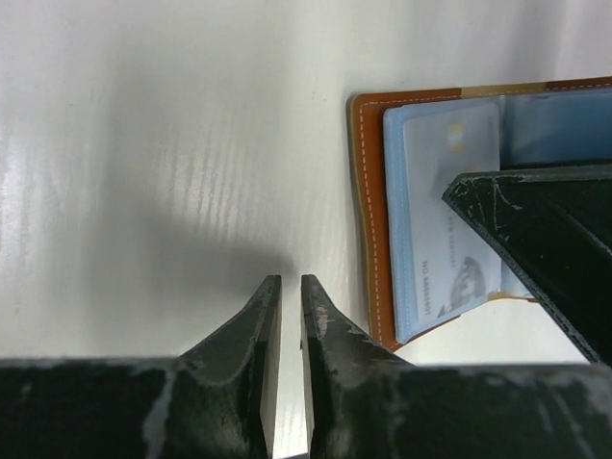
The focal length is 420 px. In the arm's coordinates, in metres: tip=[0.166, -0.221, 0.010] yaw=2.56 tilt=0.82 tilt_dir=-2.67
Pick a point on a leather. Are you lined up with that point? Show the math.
Leather: at (369, 105)
Spot straight below the gripper: (284, 281)
Offset right in the picture ≈ 0.033 m
Offset up in the picture ≈ 0.063 m
Picture right, in the arm's axes = (cos(yaw), sin(yaw)) = (cos(2.56), sin(2.56)) = (-0.836, 0.549)
Picture up, in the arm's axes = (-sin(yaw), cos(yaw)) = (-0.549, -0.836)
Move = offset right · picture right + offset up · picture up = 0.033 · (-0.836, 0.549) + 0.063 · (-0.549, -0.836) = (-0.062, -0.035) m
Goal = tip + move = (0.166, -0.221) + (-0.062, -0.035) = (0.104, -0.256) m
Length of the move = √((-0.062)² + (-0.035)²) = 0.071 m
Lined up (within 0.02 m)? 0.071 ≥ 0.02, so no
